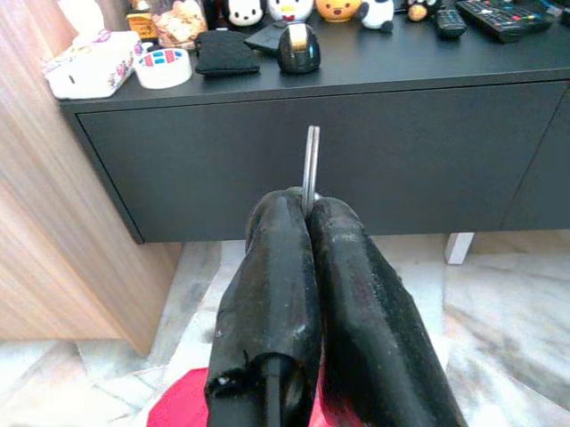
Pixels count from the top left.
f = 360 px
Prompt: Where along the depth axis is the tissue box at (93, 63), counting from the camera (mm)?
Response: 558

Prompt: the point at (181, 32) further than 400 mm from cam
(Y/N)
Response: Y

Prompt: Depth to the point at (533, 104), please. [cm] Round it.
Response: 56

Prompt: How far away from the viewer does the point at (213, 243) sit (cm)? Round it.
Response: 111

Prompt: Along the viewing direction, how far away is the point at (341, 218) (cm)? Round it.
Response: 8

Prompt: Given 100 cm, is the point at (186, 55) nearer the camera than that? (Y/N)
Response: Y

